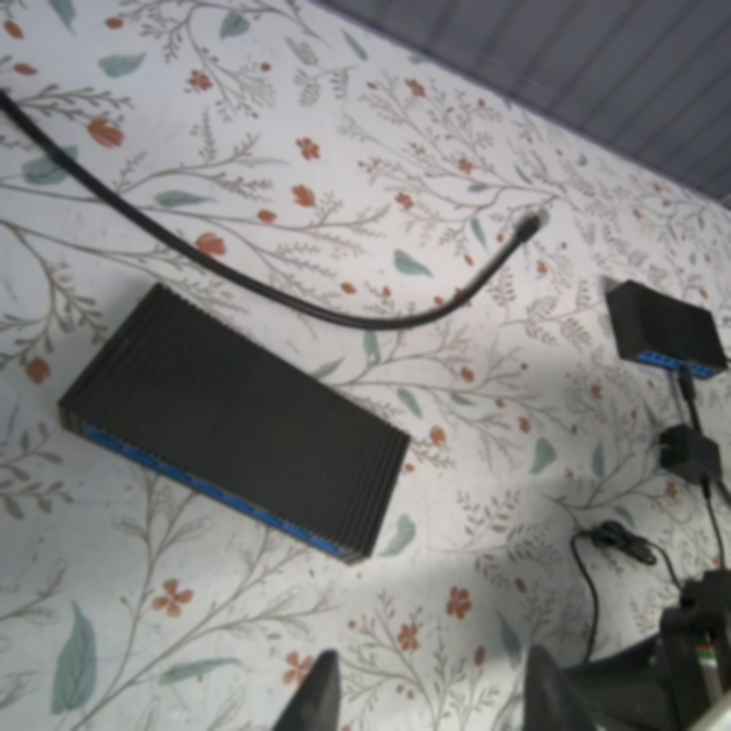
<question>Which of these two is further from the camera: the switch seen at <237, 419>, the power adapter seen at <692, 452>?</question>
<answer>power adapter</answer>
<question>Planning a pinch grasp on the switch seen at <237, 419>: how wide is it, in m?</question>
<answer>0.068</answer>
